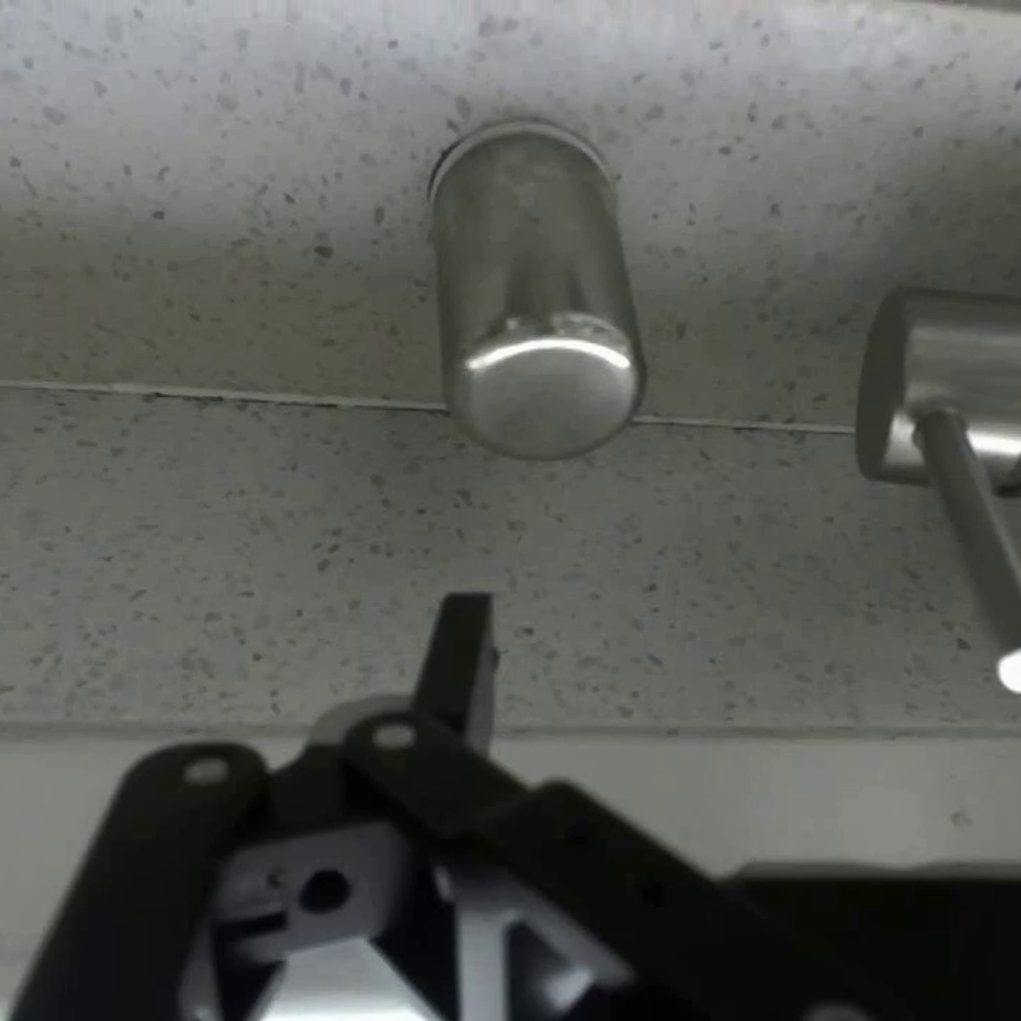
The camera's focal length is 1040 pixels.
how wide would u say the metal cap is 1.6in
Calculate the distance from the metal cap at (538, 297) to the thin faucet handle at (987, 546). 3.8in
